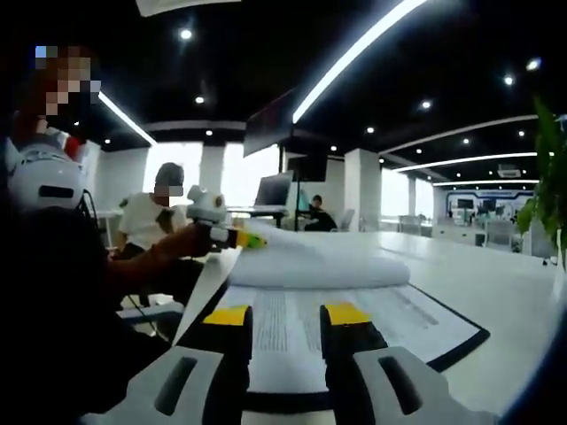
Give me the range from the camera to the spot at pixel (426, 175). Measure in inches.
198.0 inches
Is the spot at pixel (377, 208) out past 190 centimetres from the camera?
yes
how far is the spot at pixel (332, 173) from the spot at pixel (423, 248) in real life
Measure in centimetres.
469.0 centimetres
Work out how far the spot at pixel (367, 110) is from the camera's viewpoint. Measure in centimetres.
290.2 centimetres
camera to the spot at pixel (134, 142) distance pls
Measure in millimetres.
3595 millimetres
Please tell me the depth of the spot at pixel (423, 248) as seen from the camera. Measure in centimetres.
60.0 centimetres
